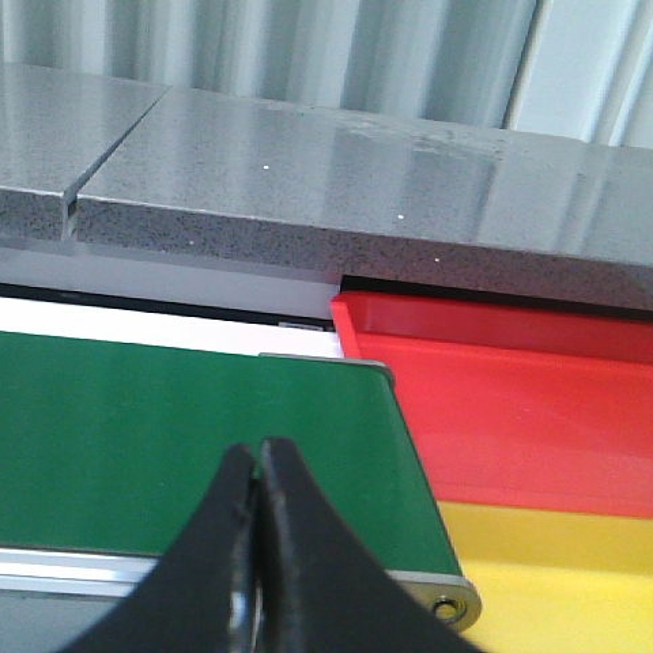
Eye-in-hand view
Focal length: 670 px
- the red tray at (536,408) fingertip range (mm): 432
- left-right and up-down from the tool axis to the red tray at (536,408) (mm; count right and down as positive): (201, 171)
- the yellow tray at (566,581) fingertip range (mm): 295
